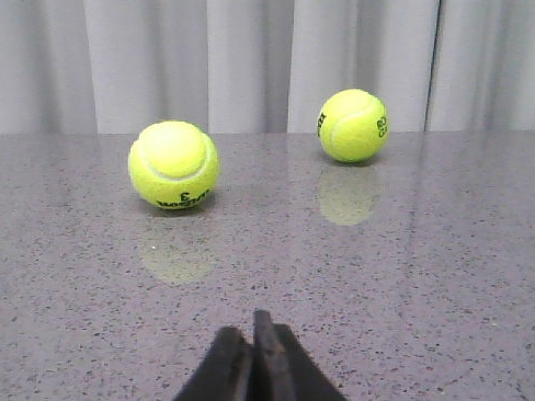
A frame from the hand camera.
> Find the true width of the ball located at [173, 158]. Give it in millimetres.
67
